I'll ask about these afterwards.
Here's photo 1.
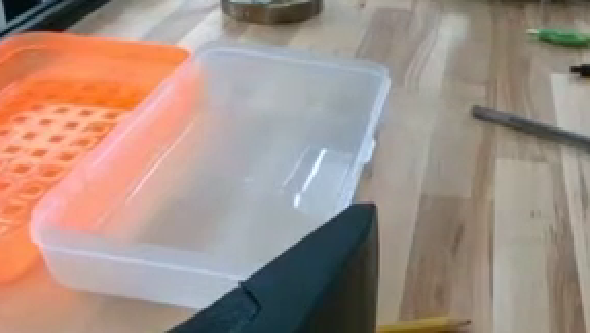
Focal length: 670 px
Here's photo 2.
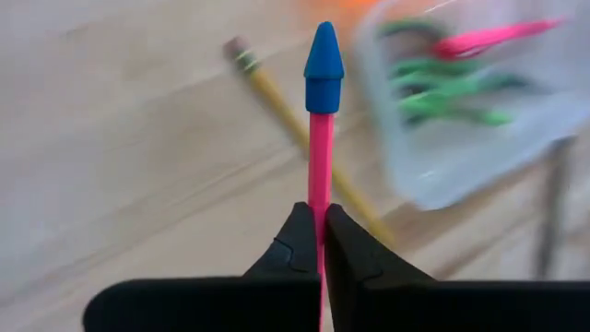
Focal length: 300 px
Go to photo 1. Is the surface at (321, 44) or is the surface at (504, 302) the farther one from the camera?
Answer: surface at (321, 44)
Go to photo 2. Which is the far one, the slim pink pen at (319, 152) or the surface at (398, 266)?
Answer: slim pink pen at (319, 152)
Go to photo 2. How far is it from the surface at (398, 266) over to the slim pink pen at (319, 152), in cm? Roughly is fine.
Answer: 4
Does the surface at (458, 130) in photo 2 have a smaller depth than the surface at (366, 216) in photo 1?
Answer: no
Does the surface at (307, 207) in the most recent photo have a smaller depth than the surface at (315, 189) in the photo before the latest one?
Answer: yes
